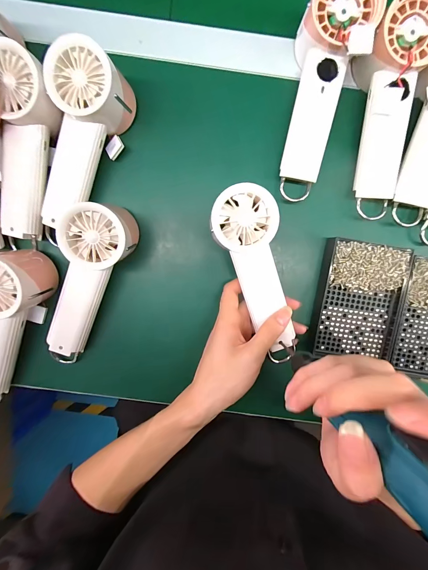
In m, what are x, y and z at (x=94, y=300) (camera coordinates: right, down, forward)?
(-0.127, 0.016, 0.280)

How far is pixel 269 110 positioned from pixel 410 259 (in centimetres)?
23.0

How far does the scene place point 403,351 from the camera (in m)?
0.307

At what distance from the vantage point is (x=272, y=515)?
243 millimetres

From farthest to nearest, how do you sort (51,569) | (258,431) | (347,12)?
(258,431) > (347,12) > (51,569)

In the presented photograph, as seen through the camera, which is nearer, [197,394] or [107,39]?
[197,394]

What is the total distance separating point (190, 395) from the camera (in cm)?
26.0

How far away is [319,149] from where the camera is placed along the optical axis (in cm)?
27.8

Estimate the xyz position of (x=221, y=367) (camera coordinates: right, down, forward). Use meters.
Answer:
(0.007, 0.078, 0.251)

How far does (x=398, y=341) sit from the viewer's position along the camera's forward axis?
30.5cm

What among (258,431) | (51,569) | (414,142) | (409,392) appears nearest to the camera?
(409,392)

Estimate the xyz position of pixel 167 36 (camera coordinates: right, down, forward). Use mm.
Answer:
(-51, -273, 290)

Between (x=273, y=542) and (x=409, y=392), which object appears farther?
(x=273, y=542)

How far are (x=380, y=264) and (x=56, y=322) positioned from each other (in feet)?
1.160

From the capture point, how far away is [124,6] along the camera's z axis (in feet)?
1.667

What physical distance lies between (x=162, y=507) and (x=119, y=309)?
0.217 m

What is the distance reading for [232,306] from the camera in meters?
0.281

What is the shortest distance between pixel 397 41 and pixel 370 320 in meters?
0.272

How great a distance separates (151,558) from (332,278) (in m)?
0.303

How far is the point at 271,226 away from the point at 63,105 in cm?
22.4

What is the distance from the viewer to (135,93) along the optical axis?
0.297 m

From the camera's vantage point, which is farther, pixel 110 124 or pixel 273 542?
pixel 110 124

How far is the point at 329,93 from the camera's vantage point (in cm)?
26.1
